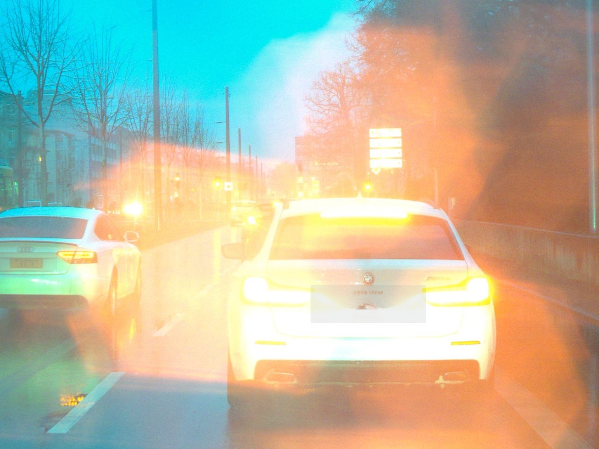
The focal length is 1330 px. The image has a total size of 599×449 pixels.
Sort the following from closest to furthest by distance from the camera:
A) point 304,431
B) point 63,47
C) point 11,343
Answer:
1. point 304,431
2. point 11,343
3. point 63,47

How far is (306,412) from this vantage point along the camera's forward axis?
809cm

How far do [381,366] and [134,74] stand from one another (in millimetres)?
35030

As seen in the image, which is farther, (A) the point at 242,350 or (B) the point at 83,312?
(B) the point at 83,312

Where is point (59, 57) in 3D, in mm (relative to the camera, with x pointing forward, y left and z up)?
(31622, 5714, 3952)

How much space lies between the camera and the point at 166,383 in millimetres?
8140

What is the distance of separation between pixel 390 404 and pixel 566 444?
3.58 feet

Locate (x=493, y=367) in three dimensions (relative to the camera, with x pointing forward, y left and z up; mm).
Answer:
(8178, -1196, -875)

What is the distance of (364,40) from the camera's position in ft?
240

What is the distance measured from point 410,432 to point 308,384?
2.26ft

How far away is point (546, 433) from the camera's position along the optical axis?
8.07m

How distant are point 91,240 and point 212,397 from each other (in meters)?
7.27

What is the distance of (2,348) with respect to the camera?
48.1 feet

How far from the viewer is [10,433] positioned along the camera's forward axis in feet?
48.0

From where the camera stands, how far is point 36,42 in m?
31.4

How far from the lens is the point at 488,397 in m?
8.14

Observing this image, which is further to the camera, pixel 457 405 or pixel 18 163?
pixel 18 163

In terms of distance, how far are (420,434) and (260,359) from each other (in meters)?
1.07

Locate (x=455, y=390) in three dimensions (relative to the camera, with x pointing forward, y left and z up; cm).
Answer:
(834, -98, -104)

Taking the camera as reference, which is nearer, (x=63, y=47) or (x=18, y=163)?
(x=18, y=163)

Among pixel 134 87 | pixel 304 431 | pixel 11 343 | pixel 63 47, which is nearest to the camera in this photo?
pixel 304 431

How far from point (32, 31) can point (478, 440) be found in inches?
1001

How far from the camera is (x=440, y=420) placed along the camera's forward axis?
8.11 meters
